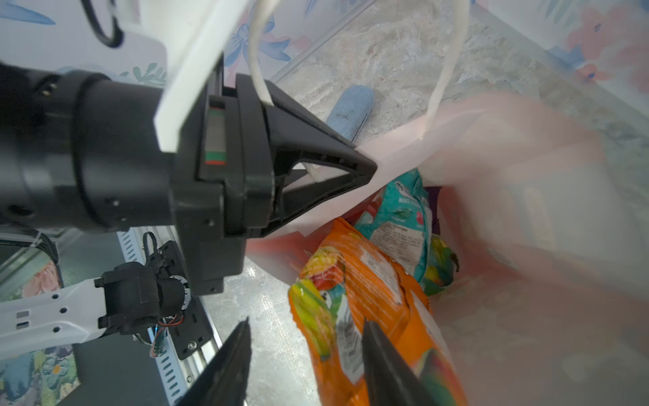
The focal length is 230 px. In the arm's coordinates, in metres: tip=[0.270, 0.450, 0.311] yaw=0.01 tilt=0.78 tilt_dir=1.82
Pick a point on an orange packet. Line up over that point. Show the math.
Orange packet: pixel (339, 269)
Spot straight below the gripper: (309, 328)
Gap right in the picture ≈ 0.013 m
Gap up in the picture ≈ 0.024 m
Picture right, in the arm's axes = (cos(yaw), sin(yaw)) = (cos(0.01), sin(0.01)) = (1.000, 0.010)
Picture up, in the arm's axes = (-sin(yaw), cos(yaw)) = (-0.010, 1.000)
Move = gap right × picture right + gap up × picture up = 0.013 × (1.000, 0.010) + 0.024 × (-0.010, 1.000) = (0.013, 0.024) m
Goal = tip + move = (0.270, 0.450) + (0.013, 0.024) = (0.283, 0.474) m
Distance to move = √(0.013² + 0.024²) = 0.027 m
Already lined up (within 0.02 m)? 0.027 ≥ 0.02, so no
